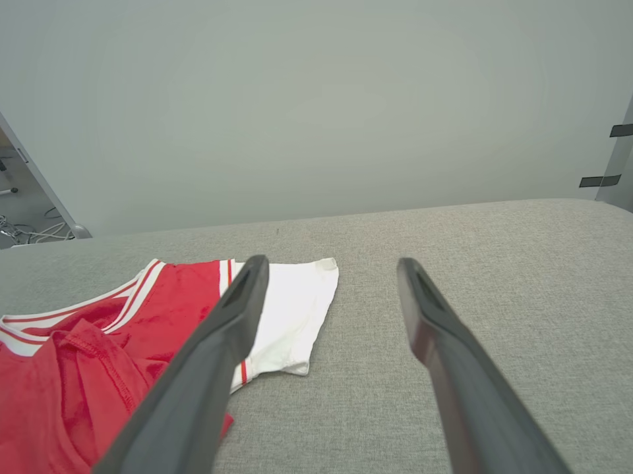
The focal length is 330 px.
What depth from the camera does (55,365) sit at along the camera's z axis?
22.6 cm

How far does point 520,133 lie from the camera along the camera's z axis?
21.00 inches

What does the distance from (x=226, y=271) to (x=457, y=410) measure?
1.035ft

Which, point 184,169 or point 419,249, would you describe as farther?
point 184,169

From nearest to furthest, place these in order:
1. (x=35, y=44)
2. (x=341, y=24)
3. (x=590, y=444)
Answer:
(x=590, y=444), (x=341, y=24), (x=35, y=44)

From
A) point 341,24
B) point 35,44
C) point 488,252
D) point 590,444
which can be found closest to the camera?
point 590,444

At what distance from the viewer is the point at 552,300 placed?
27.5 centimetres

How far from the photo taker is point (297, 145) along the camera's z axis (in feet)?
1.99

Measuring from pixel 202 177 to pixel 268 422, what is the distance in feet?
1.85

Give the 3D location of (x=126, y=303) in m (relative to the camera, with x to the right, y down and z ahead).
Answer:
(-0.188, 0.067, 0.321)

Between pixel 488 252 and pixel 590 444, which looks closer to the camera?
pixel 590 444

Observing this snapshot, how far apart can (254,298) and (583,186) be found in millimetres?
707

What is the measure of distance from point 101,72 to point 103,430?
2.032 feet

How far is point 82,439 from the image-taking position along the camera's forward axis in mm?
193

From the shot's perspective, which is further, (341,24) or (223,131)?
(223,131)

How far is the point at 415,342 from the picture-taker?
8.5 cm

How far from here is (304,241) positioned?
0.41 m

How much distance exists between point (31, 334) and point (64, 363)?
0.11 metres

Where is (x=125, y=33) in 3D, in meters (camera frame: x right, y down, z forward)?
(-0.317, -0.339, 0.529)

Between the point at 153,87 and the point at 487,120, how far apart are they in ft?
1.92

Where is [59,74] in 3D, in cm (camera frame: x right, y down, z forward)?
(-47.7, -30.4, 58.9)

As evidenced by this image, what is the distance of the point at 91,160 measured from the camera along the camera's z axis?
702 millimetres

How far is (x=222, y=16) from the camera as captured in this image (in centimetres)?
49.3
